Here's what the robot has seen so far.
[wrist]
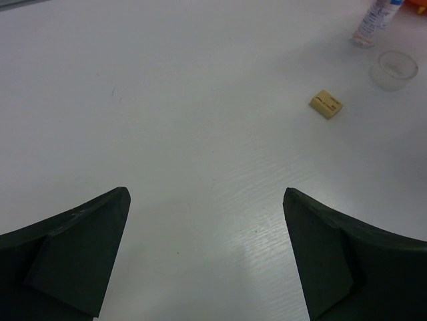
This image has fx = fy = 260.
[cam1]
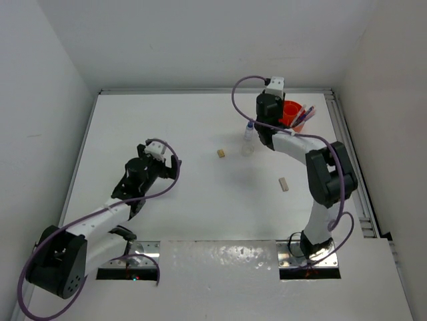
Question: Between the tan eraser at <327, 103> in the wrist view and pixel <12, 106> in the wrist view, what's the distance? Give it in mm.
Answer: 385 millimetres

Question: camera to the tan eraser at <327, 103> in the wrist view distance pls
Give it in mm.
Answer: 311 millimetres

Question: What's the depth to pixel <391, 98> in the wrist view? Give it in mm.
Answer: 330 millimetres

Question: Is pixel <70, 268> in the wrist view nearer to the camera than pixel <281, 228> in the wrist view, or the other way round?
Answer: Pixel <70, 268> in the wrist view

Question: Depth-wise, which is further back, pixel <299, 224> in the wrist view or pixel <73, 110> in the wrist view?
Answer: Pixel <73, 110> in the wrist view

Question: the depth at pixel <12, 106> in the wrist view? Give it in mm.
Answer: 318 millimetres

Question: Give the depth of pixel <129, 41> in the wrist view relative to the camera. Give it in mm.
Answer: 367 millimetres

